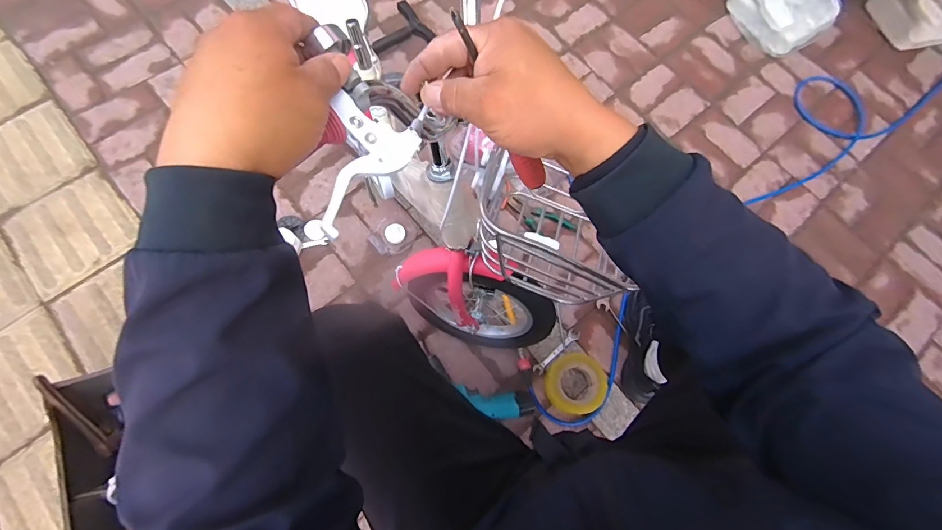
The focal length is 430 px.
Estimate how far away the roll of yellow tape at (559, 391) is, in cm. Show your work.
Edges: (543, 383), (607, 383)
True span parallel to the image plane ≈ 13.9 cm
Span in pixels = 607 - 543 = 64 px
Depth = focal length * true span / span in pixels = 430 * 13.9 / 64 = 93.4 cm
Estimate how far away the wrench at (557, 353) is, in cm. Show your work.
Edges: (576, 332), (536, 373)
True span parallel to the image plane ≈ 13.1 cm
Span in pixels = sqrt((576 - 536)^2 + (373 - 332)^2) = 57 px
Depth = focal length * true span / span in pixels = 430 * 13.1 / 57 = 98.8 cm
